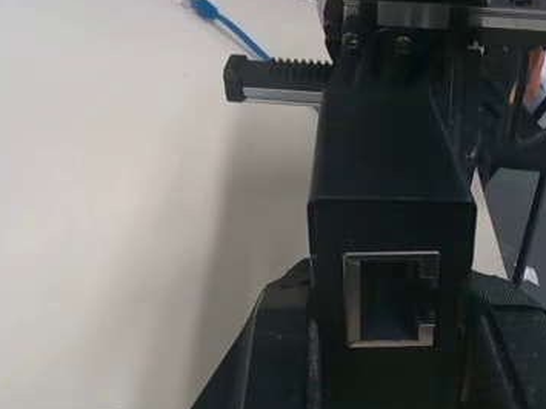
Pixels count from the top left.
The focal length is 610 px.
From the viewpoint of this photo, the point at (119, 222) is 268 millimeters away.
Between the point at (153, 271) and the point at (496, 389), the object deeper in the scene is the point at (153, 271).
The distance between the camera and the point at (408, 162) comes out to 81 millimeters.
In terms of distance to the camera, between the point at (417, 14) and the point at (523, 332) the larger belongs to the point at (417, 14).
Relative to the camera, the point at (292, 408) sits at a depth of 63 millimeters.
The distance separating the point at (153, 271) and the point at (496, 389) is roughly 196 millimeters.
